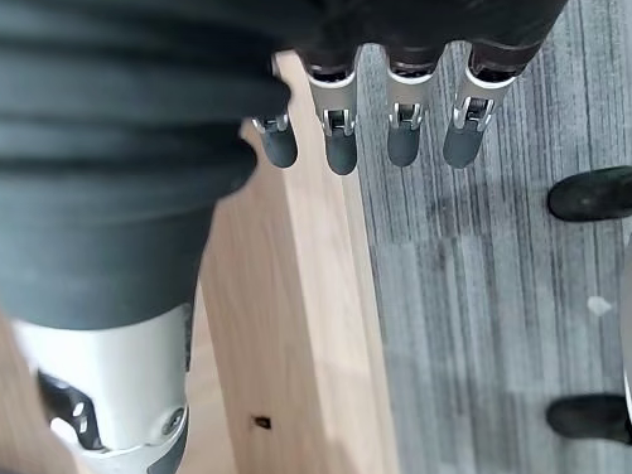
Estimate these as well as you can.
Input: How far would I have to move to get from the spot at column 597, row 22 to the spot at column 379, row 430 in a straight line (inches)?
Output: Roughly 26.3 in.
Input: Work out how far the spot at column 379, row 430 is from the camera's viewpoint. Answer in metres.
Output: 0.662 m, roughly.
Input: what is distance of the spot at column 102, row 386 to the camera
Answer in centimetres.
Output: The depth is 6.6 cm.
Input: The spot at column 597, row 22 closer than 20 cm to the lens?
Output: no
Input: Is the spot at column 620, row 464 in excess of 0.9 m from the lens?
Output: no
